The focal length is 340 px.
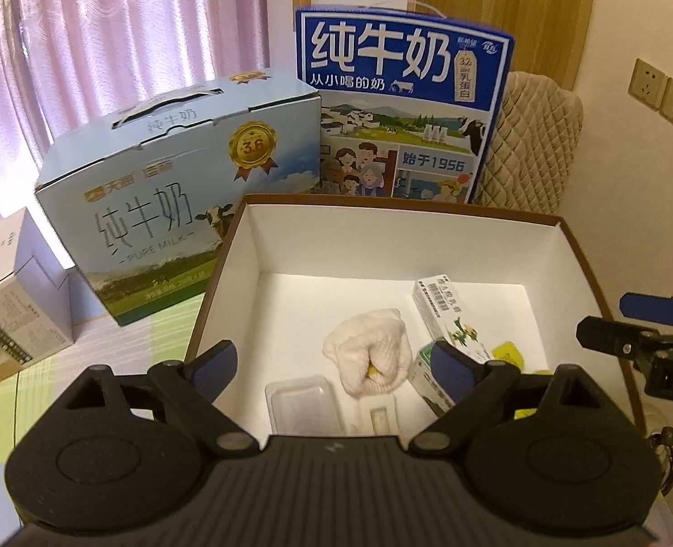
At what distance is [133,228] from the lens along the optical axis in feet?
0.874

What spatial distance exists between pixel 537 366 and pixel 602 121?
2.044ft

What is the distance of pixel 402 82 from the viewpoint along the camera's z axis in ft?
1.008

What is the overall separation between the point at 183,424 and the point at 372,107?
1.153ft

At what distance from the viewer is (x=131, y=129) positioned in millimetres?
238

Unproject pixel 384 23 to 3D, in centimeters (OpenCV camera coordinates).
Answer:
(4.7, -24.4, 26.2)

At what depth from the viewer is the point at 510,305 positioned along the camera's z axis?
0.371m

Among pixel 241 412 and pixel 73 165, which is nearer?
pixel 73 165

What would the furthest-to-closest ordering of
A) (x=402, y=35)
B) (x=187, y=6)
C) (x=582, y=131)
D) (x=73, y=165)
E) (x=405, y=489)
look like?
1. (x=187, y=6)
2. (x=582, y=131)
3. (x=402, y=35)
4. (x=73, y=165)
5. (x=405, y=489)

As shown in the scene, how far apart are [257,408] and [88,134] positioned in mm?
311

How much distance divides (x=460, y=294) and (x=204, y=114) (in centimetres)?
33.2

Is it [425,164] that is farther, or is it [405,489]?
[425,164]

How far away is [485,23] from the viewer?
0.375 metres

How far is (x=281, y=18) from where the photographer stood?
74.9cm

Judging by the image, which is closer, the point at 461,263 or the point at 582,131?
the point at 461,263

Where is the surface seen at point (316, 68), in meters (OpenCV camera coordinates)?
(-0.021, -0.215, 0.309)

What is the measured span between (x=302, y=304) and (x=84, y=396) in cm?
30.2

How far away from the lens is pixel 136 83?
34.87 inches

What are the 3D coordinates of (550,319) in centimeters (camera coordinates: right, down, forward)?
(24.1, 5.3, 32.5)

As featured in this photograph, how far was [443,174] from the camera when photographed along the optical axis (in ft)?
1.261

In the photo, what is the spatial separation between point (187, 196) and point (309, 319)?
0.580 ft

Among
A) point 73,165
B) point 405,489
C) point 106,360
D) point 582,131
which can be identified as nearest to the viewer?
point 405,489

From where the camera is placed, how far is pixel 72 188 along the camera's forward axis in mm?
207
